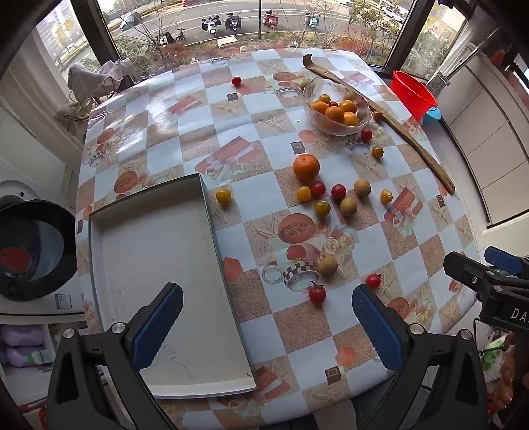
Q: distance between the long wooden back scratcher at (x=397, y=122) and the lone red tomato at (x=235, y=81)? Reply in plain English.

A straight line from the long wooden back scratcher at (x=397, y=122) to the lone red tomato at (x=235, y=81) would be 35.1 cm long.

how far the patterned table at (x=251, y=198) from the empty grey tray at (x=159, y=251)
Reply in plain English.

Measured in 3D, the distance from the patterned table at (x=251, y=198) to the empty grey tray at (x=159, y=251) is 15.2 cm.

Now determine: the long wooden back scratcher at (x=397, y=122) or the patterned table at (x=251, y=198), which is farther from the camera? Reply in plain English.

As for the long wooden back scratcher at (x=397, y=122) and the patterned table at (x=251, y=198), the farther away is the long wooden back scratcher.

How wide is the tangerine at (x=306, y=166), so I know how far to open the claw? Reply in plain English.

The tangerine at (x=306, y=166) is roughly 3.7 cm across.

Guess how far the lone red tomato at (x=235, y=81) is from the lens. Reply in plain English.

The depth at the lone red tomato at (x=235, y=81) is 34.2 cm.

